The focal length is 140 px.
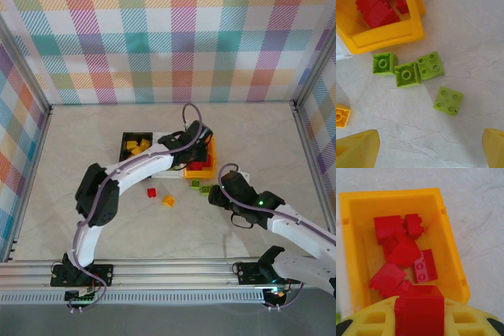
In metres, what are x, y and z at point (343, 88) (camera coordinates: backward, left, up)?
(-0.260, 0.140, -0.009)

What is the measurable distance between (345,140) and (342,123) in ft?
0.614

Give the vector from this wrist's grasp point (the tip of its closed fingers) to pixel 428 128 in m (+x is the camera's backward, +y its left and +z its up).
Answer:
(-0.107, -0.005, -0.029)

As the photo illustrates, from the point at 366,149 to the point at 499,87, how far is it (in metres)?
0.169

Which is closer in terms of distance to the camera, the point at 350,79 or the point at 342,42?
the point at 342,42

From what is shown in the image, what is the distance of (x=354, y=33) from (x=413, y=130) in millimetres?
173

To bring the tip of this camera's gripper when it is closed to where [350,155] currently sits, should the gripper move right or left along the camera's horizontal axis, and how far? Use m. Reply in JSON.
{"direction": "left", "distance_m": 0.039}

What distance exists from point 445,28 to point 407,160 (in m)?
0.206

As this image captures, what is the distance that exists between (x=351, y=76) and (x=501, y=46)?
25.1cm

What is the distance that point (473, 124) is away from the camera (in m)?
0.179

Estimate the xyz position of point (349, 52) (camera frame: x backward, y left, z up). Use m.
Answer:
(-0.220, 0.109, 0.049)

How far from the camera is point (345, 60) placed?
10.51 inches

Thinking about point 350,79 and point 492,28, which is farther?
point 350,79

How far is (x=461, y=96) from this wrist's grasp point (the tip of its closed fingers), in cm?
9.7

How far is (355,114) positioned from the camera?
9.63 inches

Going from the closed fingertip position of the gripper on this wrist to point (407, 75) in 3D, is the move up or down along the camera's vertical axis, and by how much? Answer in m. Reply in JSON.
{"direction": "up", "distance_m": 0.048}

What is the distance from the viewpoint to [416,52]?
0.220 metres

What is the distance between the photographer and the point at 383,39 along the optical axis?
199mm

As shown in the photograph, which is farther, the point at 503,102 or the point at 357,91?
the point at 357,91

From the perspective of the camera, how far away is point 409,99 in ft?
0.703

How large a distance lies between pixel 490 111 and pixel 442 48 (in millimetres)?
111

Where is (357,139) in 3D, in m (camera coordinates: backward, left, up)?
(-0.077, 0.034, -0.031)

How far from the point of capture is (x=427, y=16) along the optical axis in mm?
221

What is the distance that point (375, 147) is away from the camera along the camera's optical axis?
0.090 metres

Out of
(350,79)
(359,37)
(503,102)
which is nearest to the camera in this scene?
(503,102)

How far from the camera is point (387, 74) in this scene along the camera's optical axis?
21.9 centimetres

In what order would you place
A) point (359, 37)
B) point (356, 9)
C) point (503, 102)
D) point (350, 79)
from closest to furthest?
point (503, 102) < point (359, 37) < point (356, 9) < point (350, 79)
